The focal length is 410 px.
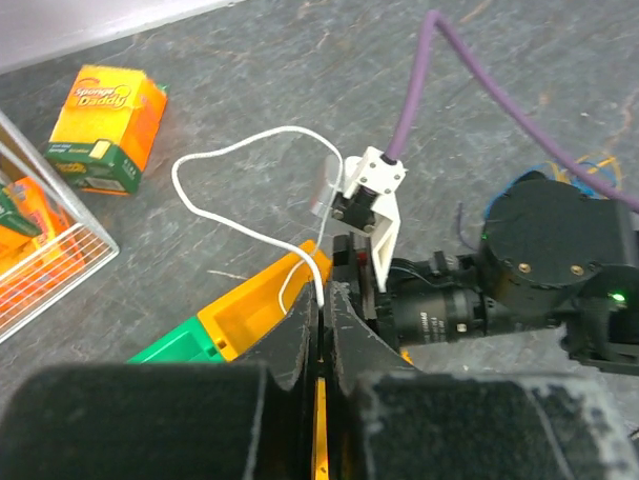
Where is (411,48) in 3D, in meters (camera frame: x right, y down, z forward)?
(0.129, -0.267, 0.571)

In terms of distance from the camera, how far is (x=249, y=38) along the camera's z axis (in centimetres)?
57.1

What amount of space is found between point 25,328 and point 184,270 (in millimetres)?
164

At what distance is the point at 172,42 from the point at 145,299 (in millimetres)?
359

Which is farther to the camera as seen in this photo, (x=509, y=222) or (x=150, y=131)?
(x=150, y=131)

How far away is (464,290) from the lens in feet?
0.83

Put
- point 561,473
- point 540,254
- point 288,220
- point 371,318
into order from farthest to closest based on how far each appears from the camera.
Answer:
1. point 288,220
2. point 371,318
3. point 540,254
4. point 561,473

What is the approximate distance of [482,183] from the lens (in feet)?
1.61

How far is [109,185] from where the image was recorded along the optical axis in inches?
18.02

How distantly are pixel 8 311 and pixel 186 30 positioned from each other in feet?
1.37

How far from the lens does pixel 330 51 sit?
22.26 inches

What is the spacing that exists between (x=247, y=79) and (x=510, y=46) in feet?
1.23

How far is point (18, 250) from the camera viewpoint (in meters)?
0.39

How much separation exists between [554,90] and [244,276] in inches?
18.91

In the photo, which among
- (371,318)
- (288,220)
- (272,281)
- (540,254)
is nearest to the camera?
(540,254)

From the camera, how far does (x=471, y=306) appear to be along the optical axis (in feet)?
0.83

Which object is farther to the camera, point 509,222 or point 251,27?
point 251,27

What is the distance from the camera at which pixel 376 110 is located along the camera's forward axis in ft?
1.74

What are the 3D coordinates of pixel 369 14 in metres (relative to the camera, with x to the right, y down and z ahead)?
(0.073, -0.328, 0.594)

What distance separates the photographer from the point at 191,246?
45.3cm

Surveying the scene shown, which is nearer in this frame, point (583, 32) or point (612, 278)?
point (612, 278)

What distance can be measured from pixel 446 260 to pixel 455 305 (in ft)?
0.11

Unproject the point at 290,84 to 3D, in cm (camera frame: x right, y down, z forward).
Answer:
(-3.8, -20.4, 54.1)
